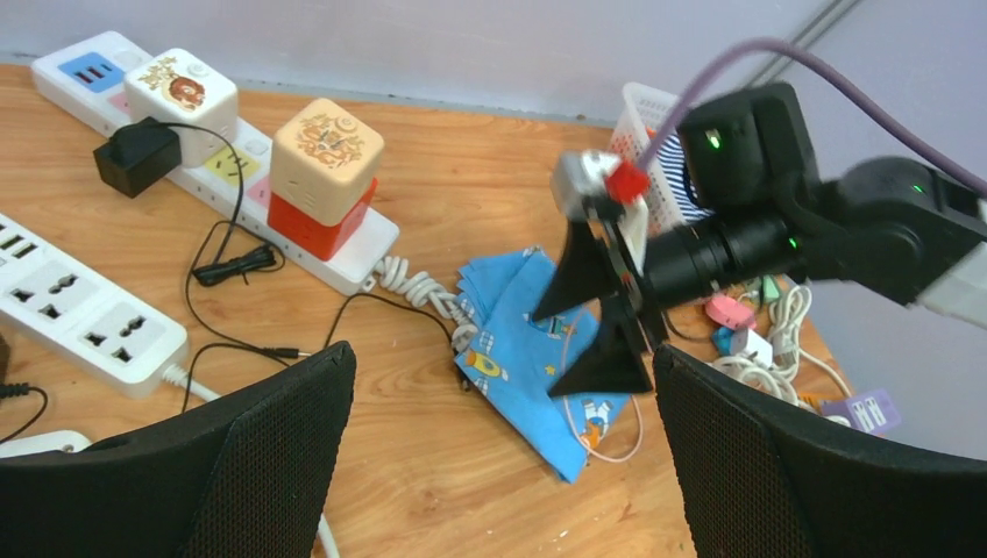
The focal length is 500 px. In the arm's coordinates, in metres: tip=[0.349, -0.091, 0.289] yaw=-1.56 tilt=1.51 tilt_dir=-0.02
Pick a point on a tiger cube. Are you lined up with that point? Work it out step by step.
Tiger cube: at (179, 92)
Spot straight below the gripper: (332, 515)
Offset right in the image ≈ -0.183 m
Offset up in the image ≈ 0.248 m
Image right, in the arm's axes = (cos(yaw), sin(yaw)) = (cos(-1.56), sin(-1.56)) = (0.011, -1.000)
Image up, in the arm's axes = (-sin(yaw), cos(yaw)) = (1.000, 0.011)
Move = offset right × image right + offset up × image up = -0.183 × (0.011, -1.000) + 0.248 × (1.000, 0.011) = (0.246, 0.186) m
Goal = tip + move = (0.349, -0.091) + (0.246, 0.186) = (0.595, 0.095) m
Length of the move = √(0.246² + 0.186²) = 0.308 m
Lined up (within 0.02 m)? 0.308 ≥ 0.02, so no
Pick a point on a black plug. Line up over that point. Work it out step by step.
Black plug: at (139, 156)
Spot straight below the gripper: (332, 515)
Offset right in the image ≈ -0.192 m
Offset up in the image ≈ 0.198 m
Image right, in the arm's axes = (cos(yaw), sin(yaw)) = (cos(-1.56), sin(-1.56)) = (0.011, -1.000)
Image up, in the arm's axes = (-sin(yaw), cos(yaw)) = (1.000, 0.011)
Move = offset right × image right + offset up × image up = -0.192 × (0.011, -1.000) + 0.198 × (1.000, 0.011) = (0.196, 0.194) m
Goal = tip + move = (0.349, -0.091) + (0.196, 0.194) = (0.545, 0.103) m
Length of the move = √(0.196² + 0.194²) = 0.276 m
Lined up before the move (within 0.02 m)? 0.276 ≥ 0.02, so no
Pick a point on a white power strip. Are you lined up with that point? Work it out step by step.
White power strip: at (63, 302)
Spot straight below the gripper: (332, 515)
Offset right in the image ≈ -0.198 m
Offset up in the image ≈ 0.096 m
Image right, in the arm's axes = (cos(yaw), sin(yaw)) = (cos(-1.56), sin(-1.56)) = (0.011, -1.000)
Image up, in the arm's axes = (-sin(yaw), cos(yaw)) = (1.000, 0.011)
Move = offset right × image right + offset up × image up = -0.198 × (0.011, -1.000) + 0.096 × (1.000, 0.011) = (0.094, 0.199) m
Goal = tip + move = (0.349, -0.091) + (0.094, 0.199) = (0.443, 0.108) m
Length of the move = √(0.094² + 0.199²) = 0.220 m
Lined up (within 0.02 m)? 0.220 ≥ 0.02, so no
